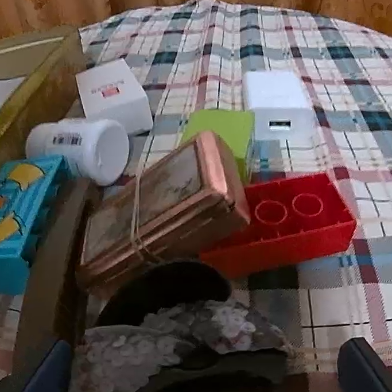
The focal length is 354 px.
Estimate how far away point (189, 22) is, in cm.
32.8
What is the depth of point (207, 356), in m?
0.099
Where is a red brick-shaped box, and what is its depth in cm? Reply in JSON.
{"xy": [287, 219], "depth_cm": 13.4}
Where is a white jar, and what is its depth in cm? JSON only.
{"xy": [80, 146], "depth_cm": 16.3}
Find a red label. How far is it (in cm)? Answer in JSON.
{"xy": [110, 89], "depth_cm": 20.9}
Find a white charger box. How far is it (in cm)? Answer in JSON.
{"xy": [278, 107], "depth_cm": 18.4}
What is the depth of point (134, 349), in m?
0.099
